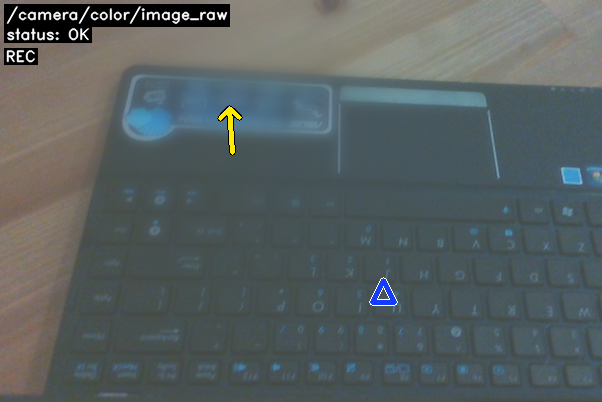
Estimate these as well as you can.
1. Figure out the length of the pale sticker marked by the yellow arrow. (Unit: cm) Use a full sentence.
Measured end to end, the pale sticker marked by the yellow arrow is approximately 10.7 centimeters.
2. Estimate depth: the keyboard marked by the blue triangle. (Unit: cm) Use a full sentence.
Seen from the camera, the keyboard marked by the blue triangle lies at a depth of 32.3 centimeters.
